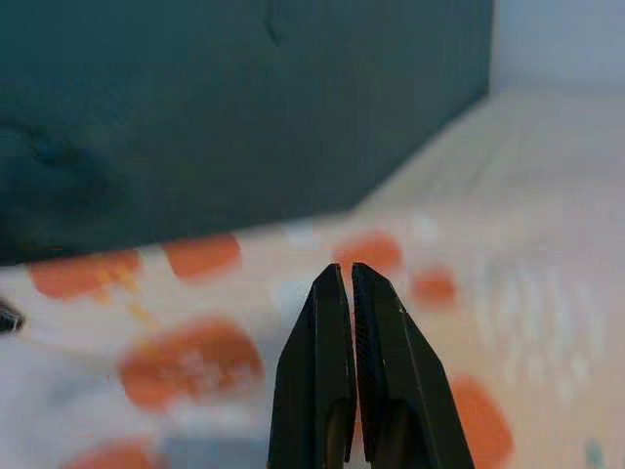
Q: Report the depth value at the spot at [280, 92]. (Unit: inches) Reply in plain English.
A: The spot at [280, 92] appears at a camera distance of 14.6 inches.
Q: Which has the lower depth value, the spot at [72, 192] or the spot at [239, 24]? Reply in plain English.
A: In the depth comparison of the spot at [72, 192] and the spot at [239, 24], the closer one is the spot at [72, 192].
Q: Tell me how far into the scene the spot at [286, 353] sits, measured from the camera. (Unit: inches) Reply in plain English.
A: The camera is separated from the spot at [286, 353] by 3.0 inches.
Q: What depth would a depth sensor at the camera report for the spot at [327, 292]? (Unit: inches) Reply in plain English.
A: The camera's distance to the spot at [327, 292] comes out to 3.5 inches.
